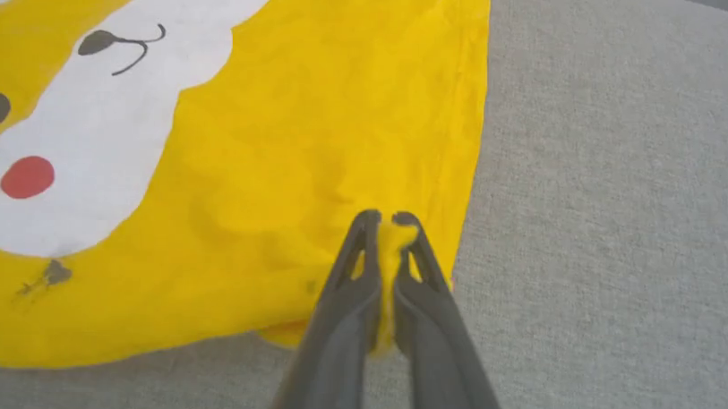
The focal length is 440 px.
which is nearer, the T-shirt at pixel (332, 67) or the spot at pixel (721, 362)
the spot at pixel (721, 362)
Do you think the spot at pixel (456, 107) or the spot at pixel (252, 256) is closer to the camera?
The spot at pixel (252, 256) is nearer the lens.
Checking: how far is the spot at pixel (61, 71) from my camera right now in mm?
Somewhere near 214 mm.
Who's farther from the camera here, the spot at pixel (82, 212) or the spot at pixel (202, 16)?
The spot at pixel (202, 16) is deeper.
Estimate depth: the spot at pixel (405, 46). I need it in mm.
About 243 mm.
Please estimate how far the T-shirt at pixel (332, 67) lies from the spot at pixel (82, 212). I need it in mm.
133 mm or so.
